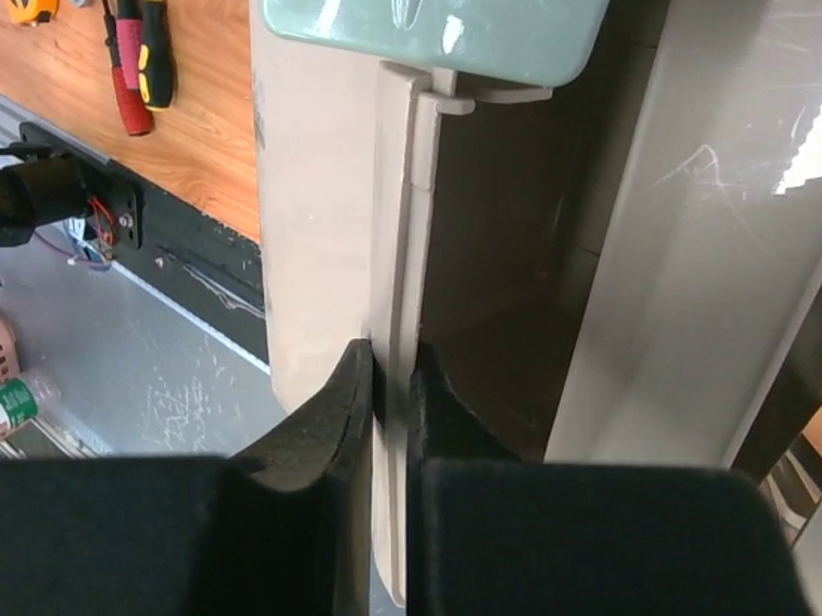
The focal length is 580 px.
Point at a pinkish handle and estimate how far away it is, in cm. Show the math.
Position in the image: (130, 27)
Edge pixels: (129, 20), (129, 88)
Size in pixels = 88 − 20 = 68 px
Real size ≈ 5.3 cm
Distance from the camera = focal length × real size ÷ size in pixels = 580 × 5.3 ÷ 68 = 45.2 cm
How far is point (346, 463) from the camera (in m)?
0.075
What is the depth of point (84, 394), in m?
0.813
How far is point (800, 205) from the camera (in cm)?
11.6
